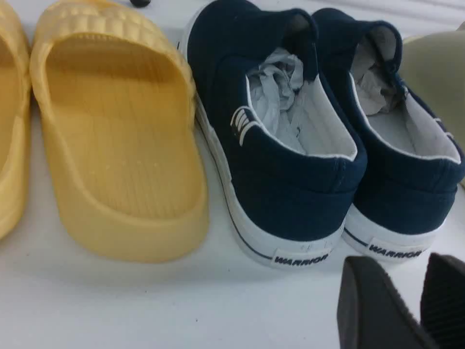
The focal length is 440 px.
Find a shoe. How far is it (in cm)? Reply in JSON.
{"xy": [289, 154], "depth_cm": 20.2}
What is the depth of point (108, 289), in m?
0.212
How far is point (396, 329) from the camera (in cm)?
8.5
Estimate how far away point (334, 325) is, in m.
0.224
